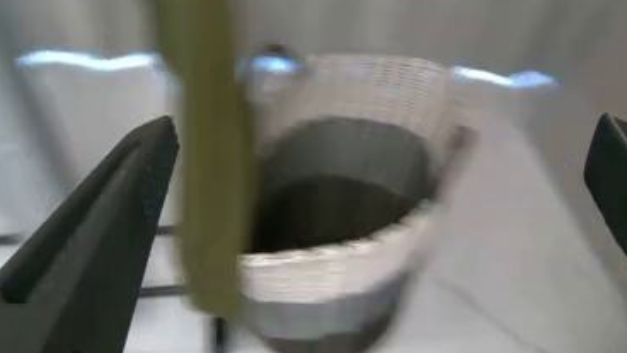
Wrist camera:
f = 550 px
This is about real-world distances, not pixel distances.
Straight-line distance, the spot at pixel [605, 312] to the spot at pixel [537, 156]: 0.49 meters.
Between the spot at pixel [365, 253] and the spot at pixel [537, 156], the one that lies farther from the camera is the spot at pixel [537, 156].
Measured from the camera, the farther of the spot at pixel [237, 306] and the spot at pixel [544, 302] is the spot at pixel [544, 302].
